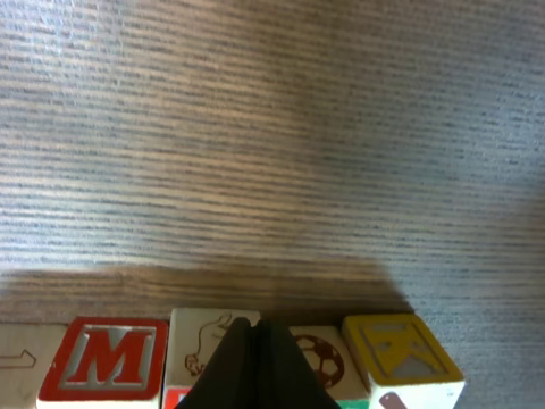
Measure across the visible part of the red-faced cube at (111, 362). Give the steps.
Actual size ~ 2.9 cm
Edge pixels: (53, 362), (162, 363)
Apparent size = sqrt((162 - 53)**2 + (363 - 362)**2) = 109 px
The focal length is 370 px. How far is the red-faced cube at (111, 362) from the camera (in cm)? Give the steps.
Distance = focal length * actual size / apparent size = 370 * 2.9 / 109 = 9.8 cm
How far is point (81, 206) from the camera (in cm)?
10.1
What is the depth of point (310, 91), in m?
0.095
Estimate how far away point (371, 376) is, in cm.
10.8
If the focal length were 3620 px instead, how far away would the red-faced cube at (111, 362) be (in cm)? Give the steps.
Distance = focal length * actual size / apparent size = 3620 * 2.9 / 109 = 96.3 cm
